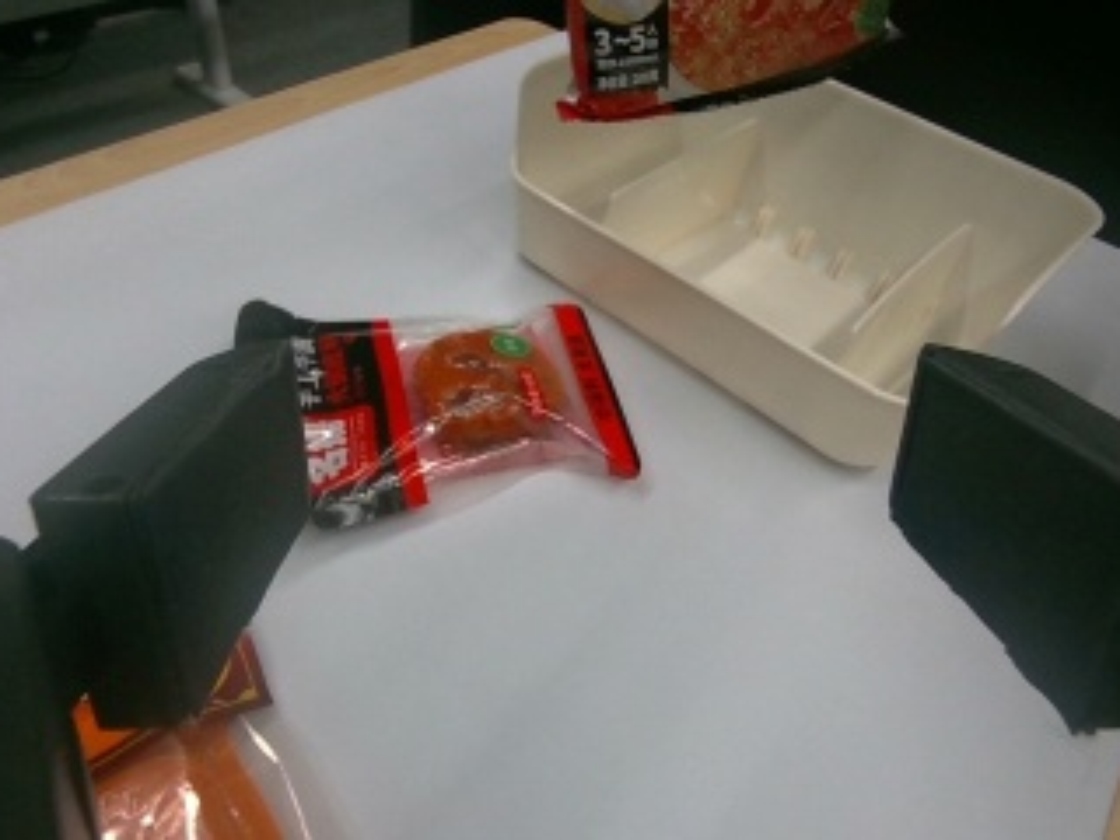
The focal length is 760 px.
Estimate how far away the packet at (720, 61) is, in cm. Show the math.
Physical span: about 11.6 cm
Edges: (572, 61), (852, 61)
Apparent span = 852 - 572 = 280 px
Distance = focal length * physical span / apparent span = 760 * 11.6 / 280 = 31.5 cm
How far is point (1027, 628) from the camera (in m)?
0.08
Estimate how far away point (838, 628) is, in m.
0.27
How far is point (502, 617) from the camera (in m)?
0.26
